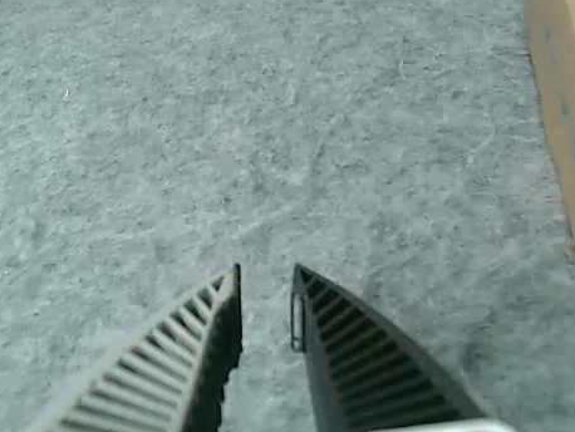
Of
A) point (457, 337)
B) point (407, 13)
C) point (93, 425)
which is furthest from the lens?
point (407, 13)

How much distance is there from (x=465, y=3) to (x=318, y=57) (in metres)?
0.082

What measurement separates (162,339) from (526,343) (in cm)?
13.9

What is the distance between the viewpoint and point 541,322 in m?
0.195

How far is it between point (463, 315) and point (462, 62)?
0.124 metres

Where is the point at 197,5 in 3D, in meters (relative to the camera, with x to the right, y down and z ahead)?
(-0.050, -0.118, 0.314)

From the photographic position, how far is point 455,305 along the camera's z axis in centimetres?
20.2

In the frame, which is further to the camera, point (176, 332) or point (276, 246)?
point (276, 246)

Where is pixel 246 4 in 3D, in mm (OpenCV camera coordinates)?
(-22, -116, 307)

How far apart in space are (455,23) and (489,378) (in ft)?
0.568

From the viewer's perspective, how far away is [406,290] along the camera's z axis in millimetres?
207

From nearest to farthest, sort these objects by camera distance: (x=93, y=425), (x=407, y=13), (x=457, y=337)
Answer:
(x=93, y=425), (x=457, y=337), (x=407, y=13)

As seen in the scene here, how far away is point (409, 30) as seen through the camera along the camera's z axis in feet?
0.906

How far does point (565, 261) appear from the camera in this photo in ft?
0.671

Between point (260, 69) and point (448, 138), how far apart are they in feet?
0.319

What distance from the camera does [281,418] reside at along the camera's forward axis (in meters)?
0.191

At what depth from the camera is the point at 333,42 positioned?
27.7cm

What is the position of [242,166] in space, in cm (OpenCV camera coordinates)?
(-1.9, -2.1, 24.3)

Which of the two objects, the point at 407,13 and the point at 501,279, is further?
the point at 407,13

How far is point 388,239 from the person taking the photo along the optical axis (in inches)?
8.59

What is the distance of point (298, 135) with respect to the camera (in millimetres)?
249

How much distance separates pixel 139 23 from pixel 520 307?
0.241 meters

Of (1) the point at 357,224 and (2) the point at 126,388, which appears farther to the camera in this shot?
(1) the point at 357,224
